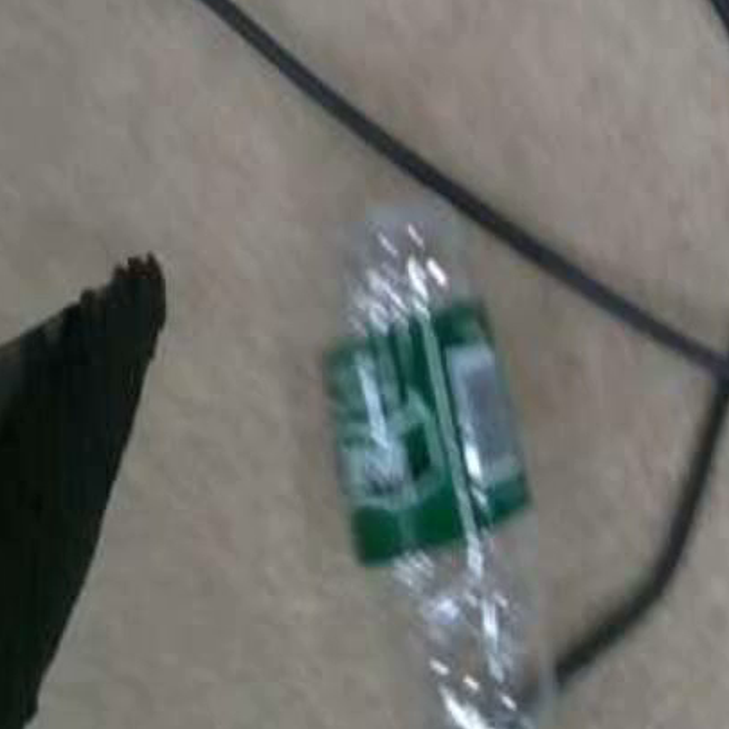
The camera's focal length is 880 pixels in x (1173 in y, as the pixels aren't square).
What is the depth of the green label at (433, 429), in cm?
26.7
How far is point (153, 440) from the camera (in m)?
0.29
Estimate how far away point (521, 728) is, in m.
0.28
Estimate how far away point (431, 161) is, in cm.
32.1
